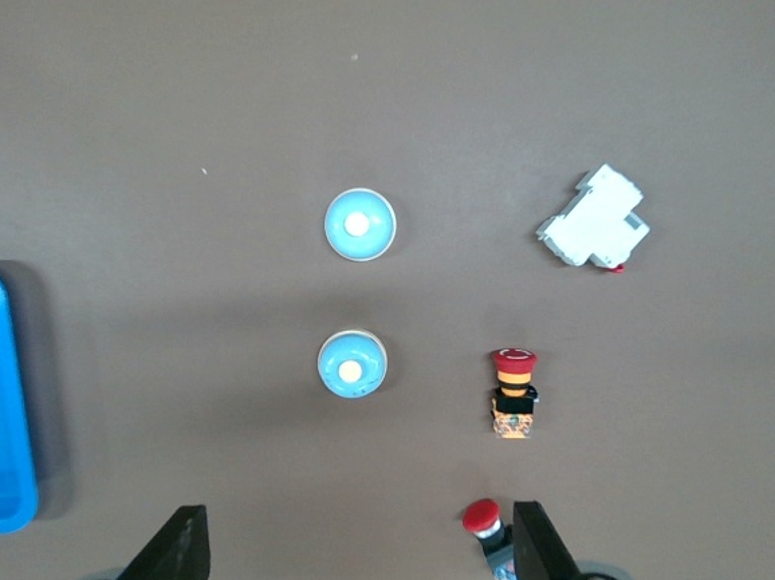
(1) Is the red-capped button at 482,515 on the left or right of the gripper as seen in the photo?
Solution: right
(2) Does the TCP fall short of the red-capped button at 482,515 after 10 cm along its heading? True or false?
Solution: true
(3) Does the hand have to go higher or lower in its camera image to point at the red-capped button at 482,515?
Solution: down
